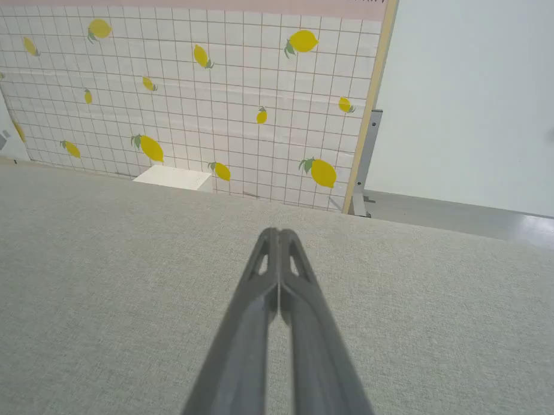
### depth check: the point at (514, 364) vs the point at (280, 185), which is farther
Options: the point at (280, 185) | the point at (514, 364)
the point at (280, 185)

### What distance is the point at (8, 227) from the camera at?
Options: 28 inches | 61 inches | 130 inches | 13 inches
13 inches

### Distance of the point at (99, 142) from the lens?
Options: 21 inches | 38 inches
38 inches

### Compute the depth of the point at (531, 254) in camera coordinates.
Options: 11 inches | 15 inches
15 inches

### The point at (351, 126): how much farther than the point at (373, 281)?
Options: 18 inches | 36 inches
18 inches

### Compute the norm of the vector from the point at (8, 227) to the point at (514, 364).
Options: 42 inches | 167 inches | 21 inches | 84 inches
21 inches

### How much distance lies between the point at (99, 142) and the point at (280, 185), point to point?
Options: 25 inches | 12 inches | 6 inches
25 inches

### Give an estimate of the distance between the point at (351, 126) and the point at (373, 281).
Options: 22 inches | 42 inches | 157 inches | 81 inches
22 inches

